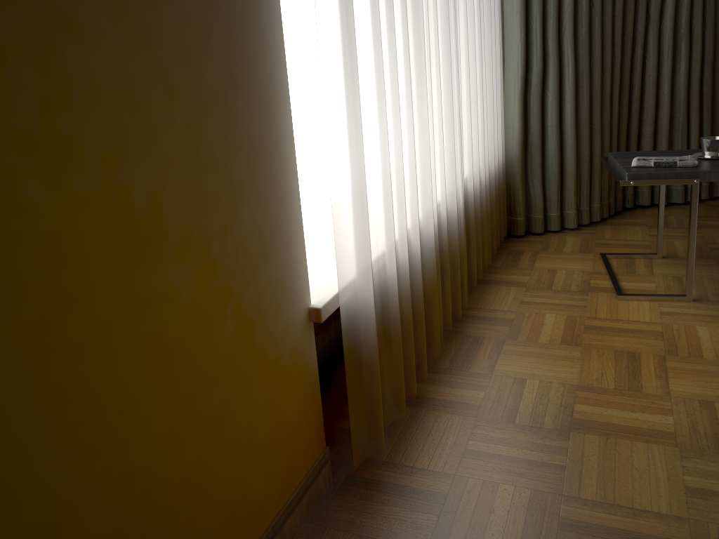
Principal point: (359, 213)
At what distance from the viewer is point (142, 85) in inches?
36.4

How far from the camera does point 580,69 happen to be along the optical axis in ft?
10.9

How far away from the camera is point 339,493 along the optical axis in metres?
1.52

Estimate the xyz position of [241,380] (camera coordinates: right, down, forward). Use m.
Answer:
(-0.23, 0.32, 1.19)

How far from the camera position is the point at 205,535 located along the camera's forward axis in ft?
3.58

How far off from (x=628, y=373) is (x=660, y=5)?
2.43 m

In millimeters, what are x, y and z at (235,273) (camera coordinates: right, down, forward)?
(-232, 112, 1160)

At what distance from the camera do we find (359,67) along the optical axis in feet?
4.83

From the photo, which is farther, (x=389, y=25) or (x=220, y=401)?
(x=389, y=25)

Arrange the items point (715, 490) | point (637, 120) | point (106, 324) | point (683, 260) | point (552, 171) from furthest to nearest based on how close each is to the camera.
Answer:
point (637, 120)
point (552, 171)
point (683, 260)
point (715, 490)
point (106, 324)

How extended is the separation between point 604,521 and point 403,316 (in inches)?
27.6

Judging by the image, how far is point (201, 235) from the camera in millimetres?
1064

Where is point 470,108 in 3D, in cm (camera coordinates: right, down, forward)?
(45, -42, 249)

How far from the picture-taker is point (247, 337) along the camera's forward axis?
120 cm

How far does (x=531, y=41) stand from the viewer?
319cm

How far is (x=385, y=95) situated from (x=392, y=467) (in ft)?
3.12

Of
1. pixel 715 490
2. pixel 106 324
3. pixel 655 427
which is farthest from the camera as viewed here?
pixel 655 427

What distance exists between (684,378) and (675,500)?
1.92 feet

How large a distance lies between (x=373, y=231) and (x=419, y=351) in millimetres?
540

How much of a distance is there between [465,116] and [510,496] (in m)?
1.48

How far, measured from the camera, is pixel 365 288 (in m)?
1.48

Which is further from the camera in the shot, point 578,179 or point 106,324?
point 578,179
